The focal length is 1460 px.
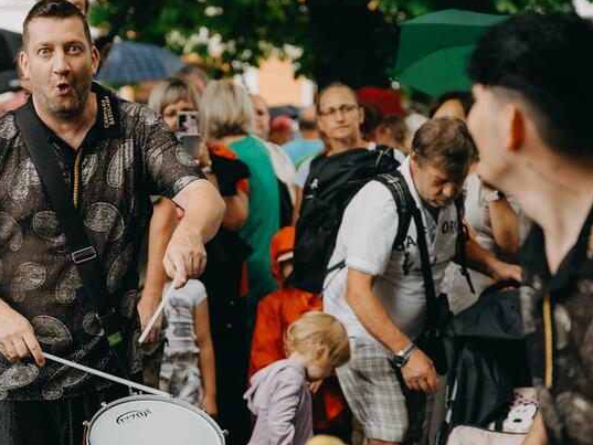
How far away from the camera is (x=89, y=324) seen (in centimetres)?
464

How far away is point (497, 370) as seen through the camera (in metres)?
6.43

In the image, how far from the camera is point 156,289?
17.0 feet

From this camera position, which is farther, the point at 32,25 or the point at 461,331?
the point at 461,331

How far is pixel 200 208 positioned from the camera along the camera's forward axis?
4.58 meters

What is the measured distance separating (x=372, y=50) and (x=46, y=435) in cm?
1491

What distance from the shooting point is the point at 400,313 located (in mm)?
6858

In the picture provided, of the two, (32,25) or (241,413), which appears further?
(241,413)

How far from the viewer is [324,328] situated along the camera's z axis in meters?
6.55

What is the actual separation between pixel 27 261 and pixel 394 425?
106 inches

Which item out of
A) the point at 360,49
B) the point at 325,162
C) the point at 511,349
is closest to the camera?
the point at 511,349

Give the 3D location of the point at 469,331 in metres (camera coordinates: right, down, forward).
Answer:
(0.76, 0.48, 6.44)

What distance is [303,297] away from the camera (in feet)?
24.9

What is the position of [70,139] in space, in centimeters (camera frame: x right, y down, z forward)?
(-73, -27, 471)

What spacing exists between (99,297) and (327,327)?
6.89 feet

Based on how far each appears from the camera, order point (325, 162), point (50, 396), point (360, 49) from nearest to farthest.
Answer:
point (50, 396) → point (325, 162) → point (360, 49)

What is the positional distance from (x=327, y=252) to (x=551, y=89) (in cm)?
468

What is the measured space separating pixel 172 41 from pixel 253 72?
71.2 feet

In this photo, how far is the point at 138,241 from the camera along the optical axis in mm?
4842

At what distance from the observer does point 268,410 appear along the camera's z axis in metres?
6.53

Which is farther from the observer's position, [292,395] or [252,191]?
[252,191]

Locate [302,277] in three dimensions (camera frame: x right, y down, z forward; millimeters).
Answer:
(27, 277, 7321)

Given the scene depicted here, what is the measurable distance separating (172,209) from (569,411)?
3.43 metres
